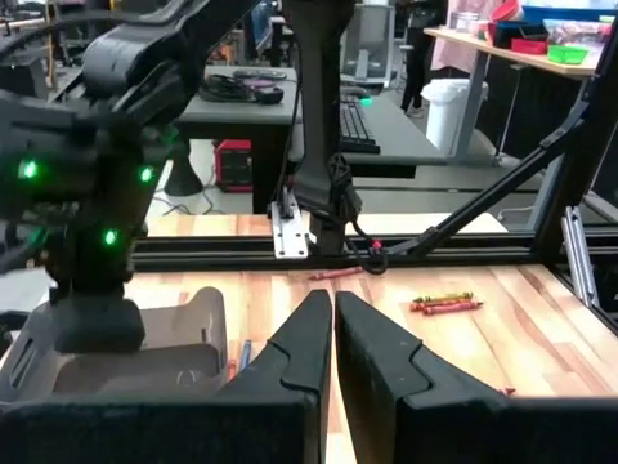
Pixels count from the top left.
Prompt: From this vantage point, how far off is the spot at pixel <211, 179>? In centimeters, please.
Response: 287.6

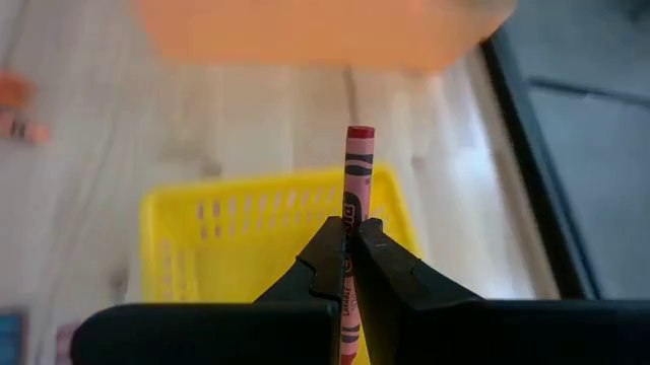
Prompt: From this vantage point, how far off is the spot at pixel <312, 76>? In centimeters, please.
Response: 24.4

